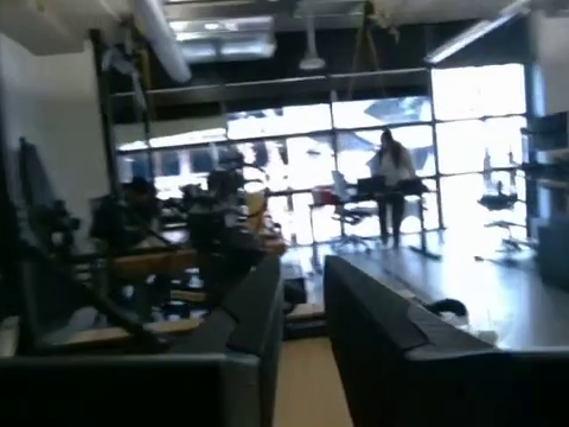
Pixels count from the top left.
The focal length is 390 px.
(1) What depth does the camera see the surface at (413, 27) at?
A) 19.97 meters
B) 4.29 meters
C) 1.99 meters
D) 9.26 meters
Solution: B)
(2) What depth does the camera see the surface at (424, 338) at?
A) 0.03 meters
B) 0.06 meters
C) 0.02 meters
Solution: B)
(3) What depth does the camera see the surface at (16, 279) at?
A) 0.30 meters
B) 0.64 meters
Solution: B)
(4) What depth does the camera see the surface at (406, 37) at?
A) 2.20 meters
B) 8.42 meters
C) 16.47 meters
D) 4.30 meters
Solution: D)
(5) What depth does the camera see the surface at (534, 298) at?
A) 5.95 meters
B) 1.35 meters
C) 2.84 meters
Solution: C)
